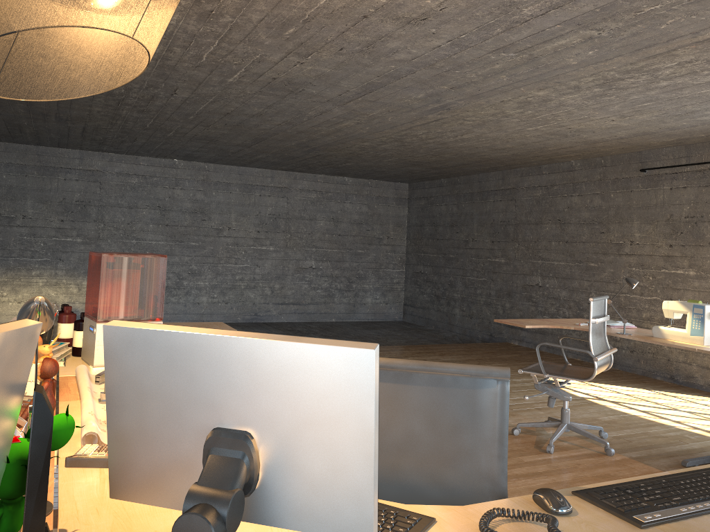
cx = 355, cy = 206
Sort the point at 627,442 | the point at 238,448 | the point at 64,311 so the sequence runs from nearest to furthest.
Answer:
the point at 238,448 → the point at 64,311 → the point at 627,442

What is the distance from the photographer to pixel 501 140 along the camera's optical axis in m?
6.77

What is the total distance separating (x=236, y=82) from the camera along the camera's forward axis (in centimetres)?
483

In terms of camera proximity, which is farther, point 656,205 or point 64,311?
point 656,205

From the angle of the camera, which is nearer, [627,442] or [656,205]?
[627,442]

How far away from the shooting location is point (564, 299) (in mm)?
7878

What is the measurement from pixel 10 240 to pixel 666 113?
8459 millimetres

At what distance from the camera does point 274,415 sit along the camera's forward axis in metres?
0.96

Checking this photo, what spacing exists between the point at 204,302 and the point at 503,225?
4.88m

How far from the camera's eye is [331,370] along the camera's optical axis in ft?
3.05

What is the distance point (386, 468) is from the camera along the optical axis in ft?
4.66

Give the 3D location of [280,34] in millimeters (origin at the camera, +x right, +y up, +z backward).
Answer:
(-447, 1030, -3670)

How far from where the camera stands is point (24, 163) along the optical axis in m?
8.86

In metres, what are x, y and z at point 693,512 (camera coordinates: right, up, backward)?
(0.72, -0.65, -1.29)

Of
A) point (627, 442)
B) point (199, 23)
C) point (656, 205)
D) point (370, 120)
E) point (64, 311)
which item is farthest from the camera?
point (656, 205)

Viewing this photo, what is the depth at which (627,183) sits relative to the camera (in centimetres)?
712

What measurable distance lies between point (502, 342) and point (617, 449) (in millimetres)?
4703

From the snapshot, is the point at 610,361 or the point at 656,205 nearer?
the point at 610,361

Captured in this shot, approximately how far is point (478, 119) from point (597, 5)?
2.73 meters

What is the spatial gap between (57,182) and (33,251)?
3.45ft

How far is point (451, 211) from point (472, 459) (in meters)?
9.03

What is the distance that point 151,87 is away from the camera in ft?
16.8

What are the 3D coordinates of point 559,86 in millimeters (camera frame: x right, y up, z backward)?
(1496, 883, -4484)
